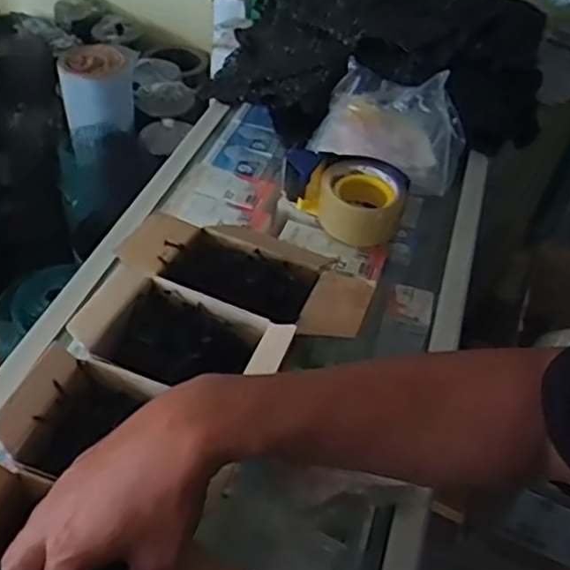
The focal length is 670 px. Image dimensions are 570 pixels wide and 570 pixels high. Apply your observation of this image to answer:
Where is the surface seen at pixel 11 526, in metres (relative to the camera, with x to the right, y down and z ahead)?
(-0.177, 0.155, 0.443)

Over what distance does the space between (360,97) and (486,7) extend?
11.40 inches

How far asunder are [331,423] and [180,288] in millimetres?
221

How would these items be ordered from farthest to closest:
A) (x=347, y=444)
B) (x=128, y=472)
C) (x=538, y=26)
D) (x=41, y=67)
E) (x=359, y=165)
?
1. (x=41, y=67)
2. (x=538, y=26)
3. (x=359, y=165)
4. (x=347, y=444)
5. (x=128, y=472)

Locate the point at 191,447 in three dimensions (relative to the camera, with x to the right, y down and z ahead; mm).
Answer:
(-51, 88, 370)

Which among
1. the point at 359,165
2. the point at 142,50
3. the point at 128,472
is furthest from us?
the point at 142,50

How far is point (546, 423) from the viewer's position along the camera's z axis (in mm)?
426

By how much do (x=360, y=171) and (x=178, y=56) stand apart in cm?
84.0

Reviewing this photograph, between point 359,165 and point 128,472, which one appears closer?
point 128,472

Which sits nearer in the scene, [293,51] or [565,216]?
[293,51]

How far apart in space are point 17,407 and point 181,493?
16.9 centimetres

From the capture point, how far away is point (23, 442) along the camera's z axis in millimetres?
470

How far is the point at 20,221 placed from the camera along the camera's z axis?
4.843 feet

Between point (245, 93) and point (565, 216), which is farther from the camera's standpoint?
point (565, 216)

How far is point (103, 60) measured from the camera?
1.145m

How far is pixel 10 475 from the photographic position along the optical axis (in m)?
0.454

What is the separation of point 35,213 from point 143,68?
1.307ft

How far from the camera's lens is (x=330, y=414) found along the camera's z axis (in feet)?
1.347

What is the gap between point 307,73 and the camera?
917 mm

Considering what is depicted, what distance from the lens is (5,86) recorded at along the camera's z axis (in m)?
1.295

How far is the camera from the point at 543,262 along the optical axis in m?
1.104

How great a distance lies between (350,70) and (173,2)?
0.744 m

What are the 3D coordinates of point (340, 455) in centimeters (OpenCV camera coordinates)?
(3.5, 10.7, 42.6)
